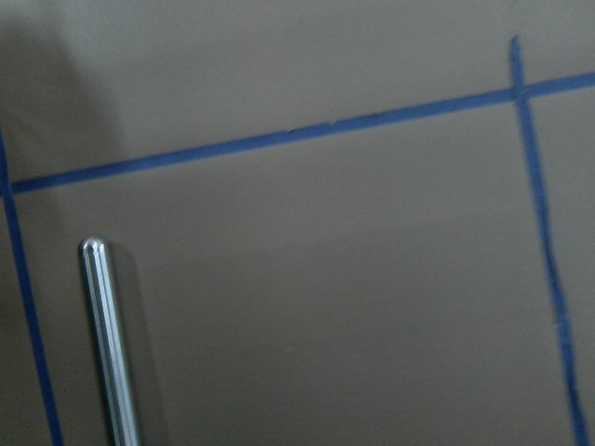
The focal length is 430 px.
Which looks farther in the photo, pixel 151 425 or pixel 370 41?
pixel 151 425

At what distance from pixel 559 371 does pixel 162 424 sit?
282 mm

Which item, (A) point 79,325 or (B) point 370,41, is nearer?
(B) point 370,41

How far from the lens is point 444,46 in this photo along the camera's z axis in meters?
0.291

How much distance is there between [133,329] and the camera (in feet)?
1.041

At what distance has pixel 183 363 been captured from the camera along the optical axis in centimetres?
31.4

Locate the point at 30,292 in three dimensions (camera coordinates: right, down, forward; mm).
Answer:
(-201, 50, 324)

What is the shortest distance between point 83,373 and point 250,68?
0.838 ft

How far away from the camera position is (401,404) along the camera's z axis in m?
0.302

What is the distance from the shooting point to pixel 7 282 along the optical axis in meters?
0.326

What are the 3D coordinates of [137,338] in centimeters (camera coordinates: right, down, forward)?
(-11.8, 8.3, 31.7)

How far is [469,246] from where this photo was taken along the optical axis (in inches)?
11.60

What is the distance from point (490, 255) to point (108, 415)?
0.293 meters

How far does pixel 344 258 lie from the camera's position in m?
0.302

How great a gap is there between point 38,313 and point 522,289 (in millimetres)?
349

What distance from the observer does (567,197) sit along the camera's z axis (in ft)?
0.944

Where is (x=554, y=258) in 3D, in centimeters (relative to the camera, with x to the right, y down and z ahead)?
(17.3, 2.2, 29.0)

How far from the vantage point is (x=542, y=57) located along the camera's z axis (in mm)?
286

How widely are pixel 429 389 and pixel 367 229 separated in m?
0.120
